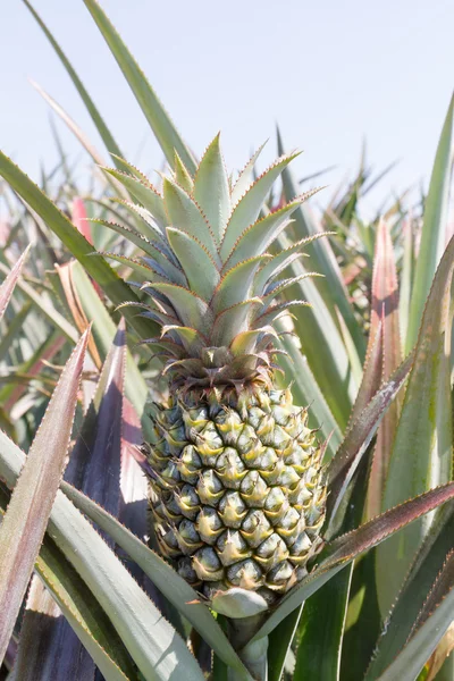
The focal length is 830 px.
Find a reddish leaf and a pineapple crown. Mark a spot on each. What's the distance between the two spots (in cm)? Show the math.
Reddish leaf: pixel (387, 359), depth: about 77.6 cm
Pineapple crown: pixel (211, 268), depth: about 59.5 cm
Offset in the image plane: about 17.4 cm
Depth offset = 77.6 - 59.5 = 18.1 cm
Total distance = sqrt(offset in the image plane^2 + depth offset^2) = sqrt(17.4^2 + 18.1^2) = 25.1 cm
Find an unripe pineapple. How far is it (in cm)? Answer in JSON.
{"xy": [226, 381], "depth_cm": 59.0}
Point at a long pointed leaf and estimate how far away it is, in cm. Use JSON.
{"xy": [160, 577], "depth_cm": 55.5}
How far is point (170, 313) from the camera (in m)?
0.619
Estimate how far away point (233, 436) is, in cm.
56.7
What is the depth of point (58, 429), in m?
0.503
